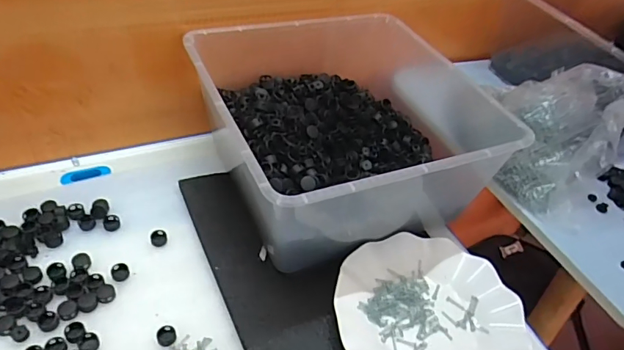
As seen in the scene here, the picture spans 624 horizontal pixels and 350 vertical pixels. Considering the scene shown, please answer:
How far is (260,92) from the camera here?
590 mm

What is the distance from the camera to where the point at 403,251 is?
0.513 metres

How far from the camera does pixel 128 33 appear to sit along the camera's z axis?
21.67 inches

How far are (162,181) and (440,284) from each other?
0.345 metres

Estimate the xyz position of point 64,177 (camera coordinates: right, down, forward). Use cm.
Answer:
(-30.5, 0.3, 58.1)

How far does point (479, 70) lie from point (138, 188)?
58.1 cm

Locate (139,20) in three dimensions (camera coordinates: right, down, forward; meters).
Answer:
(-0.202, -0.180, 0.549)

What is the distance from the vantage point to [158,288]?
47.7cm

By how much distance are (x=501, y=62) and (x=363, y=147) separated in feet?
1.055

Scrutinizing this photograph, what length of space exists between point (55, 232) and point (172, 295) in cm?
14.5

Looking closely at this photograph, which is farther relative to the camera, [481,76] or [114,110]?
[481,76]

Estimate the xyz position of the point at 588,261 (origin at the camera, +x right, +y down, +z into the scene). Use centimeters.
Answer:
(28.9, 9.1, 48.7)

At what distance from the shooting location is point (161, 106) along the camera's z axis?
0.610 m

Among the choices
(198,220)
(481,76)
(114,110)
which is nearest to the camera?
(198,220)

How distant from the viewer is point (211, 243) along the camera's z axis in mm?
515

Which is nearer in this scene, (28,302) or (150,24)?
(28,302)

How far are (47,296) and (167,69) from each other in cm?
29.3

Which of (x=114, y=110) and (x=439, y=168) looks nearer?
(x=439, y=168)

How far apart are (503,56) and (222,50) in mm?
485

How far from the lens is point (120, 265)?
0.482 metres

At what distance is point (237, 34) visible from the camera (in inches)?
22.73

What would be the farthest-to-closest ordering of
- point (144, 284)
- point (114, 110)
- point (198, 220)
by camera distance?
point (114, 110)
point (198, 220)
point (144, 284)

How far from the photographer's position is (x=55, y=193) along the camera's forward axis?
0.539 metres
